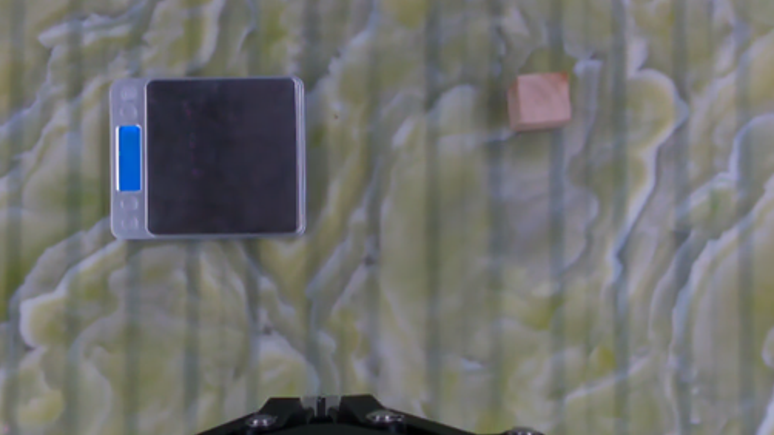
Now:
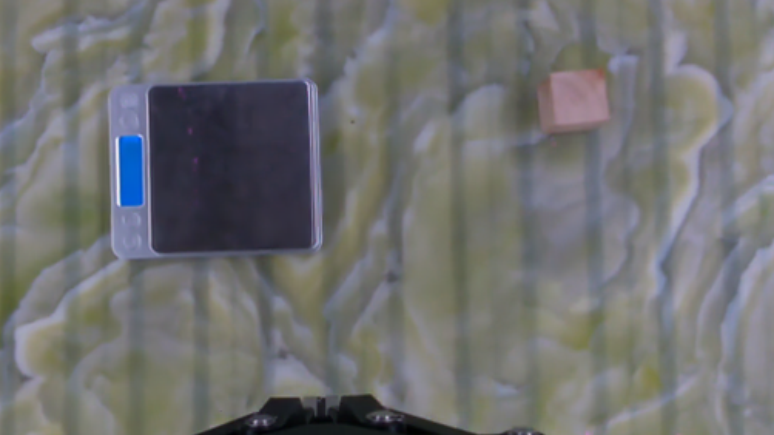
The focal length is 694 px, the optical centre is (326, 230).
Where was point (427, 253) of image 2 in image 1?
[403, 240]
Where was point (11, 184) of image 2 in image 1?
[18, 169]
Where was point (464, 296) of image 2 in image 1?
[436, 280]
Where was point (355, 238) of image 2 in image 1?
[336, 224]
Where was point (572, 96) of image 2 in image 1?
[537, 97]
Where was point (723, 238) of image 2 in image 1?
[676, 230]
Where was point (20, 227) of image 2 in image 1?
[26, 209]
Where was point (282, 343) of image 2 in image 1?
[267, 320]
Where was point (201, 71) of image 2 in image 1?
[196, 67]
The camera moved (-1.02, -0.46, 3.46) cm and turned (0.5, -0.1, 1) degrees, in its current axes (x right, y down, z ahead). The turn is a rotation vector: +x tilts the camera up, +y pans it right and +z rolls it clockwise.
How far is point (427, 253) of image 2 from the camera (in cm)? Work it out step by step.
Match in image 1: (403, 240)
Lens distortion: small
Corrected for the turn = (403, 240) rotated by (-0.5, 0.1, -1) degrees = (404, 245)
Parallax in x = 404 − 427 = -23 px
Pixels from centre = 404 − 326 = 78 px
Depth = (focal length × move right − pixels from centre × move ahead) ÷ parallax = (694 × (-1.02) − 78 × 3.46) ÷ (-23) = (-707.88 − 269.88) ÷ (-23) = -977.76 ÷ (-23) = 42.5 cm
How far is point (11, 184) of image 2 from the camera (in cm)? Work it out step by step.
Match in image 1: (18, 169)
Lens distortion: small
Corrected for the turn = (18, 169) rotated by (-0.5, 0.1, -1) degrees = (19, 181)
Parallax in x = 19 − 11 = 8 px, too small to triangulate
Estimated depth ≈ 44.0 cm
